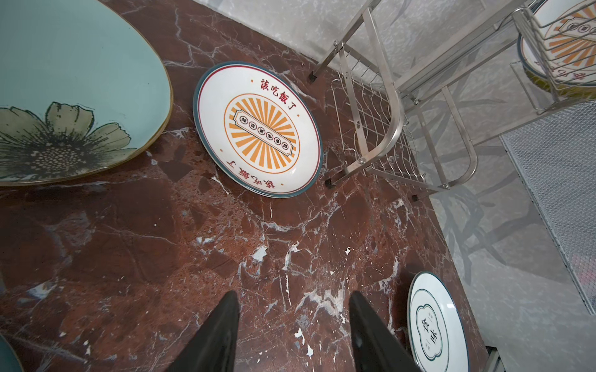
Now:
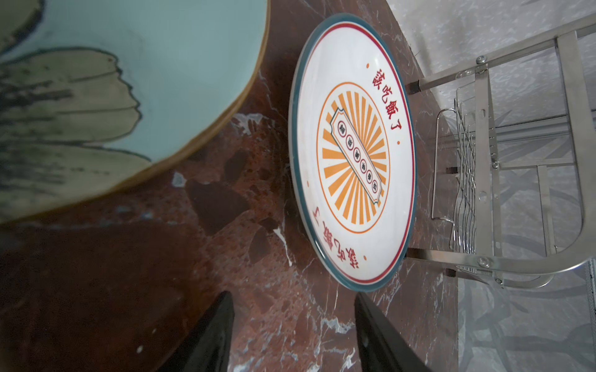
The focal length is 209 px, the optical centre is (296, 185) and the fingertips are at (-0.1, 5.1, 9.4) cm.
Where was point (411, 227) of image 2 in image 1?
[321, 161]
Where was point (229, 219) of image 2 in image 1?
[183, 175]
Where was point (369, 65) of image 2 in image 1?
[253, 80]
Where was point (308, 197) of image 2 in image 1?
[222, 156]
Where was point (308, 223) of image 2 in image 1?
[224, 167]
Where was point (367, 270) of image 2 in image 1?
[284, 188]
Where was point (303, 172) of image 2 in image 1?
[214, 145]
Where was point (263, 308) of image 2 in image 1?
[215, 213]
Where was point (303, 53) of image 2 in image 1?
[195, 93]
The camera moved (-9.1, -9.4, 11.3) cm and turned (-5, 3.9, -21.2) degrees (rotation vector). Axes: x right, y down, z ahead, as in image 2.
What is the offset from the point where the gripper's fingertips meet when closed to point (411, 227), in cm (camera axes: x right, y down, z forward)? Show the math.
In image 1: (321, 161)
Lens distortion: small
Without the rotation = (321, 161) rotated by (5, -3.9, 21.2) degrees = (318, 151)
Shift in x = 318 - 411 = -93 px
Pixels from centre = 318 - 296 = 22 px
Depth = (focal length × move right - pixels from centre × move ahead) / shift = (209 × (-9.1) - 22 × 11.3) / (-93) = (-1901.9 - 248.6) / (-93) = -2150.5 / (-93) = 23.1 cm
Right of the camera ≈ 12.7 cm
Down from the camera ≈ 4.4 cm
Offset = (right, down, depth) - fingertips = (12.7, 4.4, 23.1) - (-0.1, 5.1, 9.4) = (12.8, -0.7, 13.7) cm
Between the fingers? no
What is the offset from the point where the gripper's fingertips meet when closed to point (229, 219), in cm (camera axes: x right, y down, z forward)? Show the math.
In image 1: (183, 175)
Lens distortion: small
Without the rotation = (183, 175) rotated by (5, -3.9, 21.2) degrees = (178, 111)
Shift in y = 111 - 219 = -108 px
Pixels from centre = 111 - 185 = -74 px
Depth = (focal length × move down - pixels from centre × move ahead) / shift = (209 × (-9.4) - (-74) × 11.3) / (-108) = (-1964.6 - (-836.2)) / (-108) = -1128.4 / (-108) = 10.4 cm
Right of the camera = (x - centre x) × depth / focal length = (229 - 296) × 10.4 / 209 = -3.3 cm
Down from the camera = (y - centre y) × depth / focal length = (219 - 185) × 10.4 / 209 = 1.7 cm
Offset = (right, down, depth) - fingertips = (-3.3, 1.7, 10.4) - (-0.1, 5.1, 9.4) = (-3.2, -3.4, 1.0) cm
Between the fingers? no
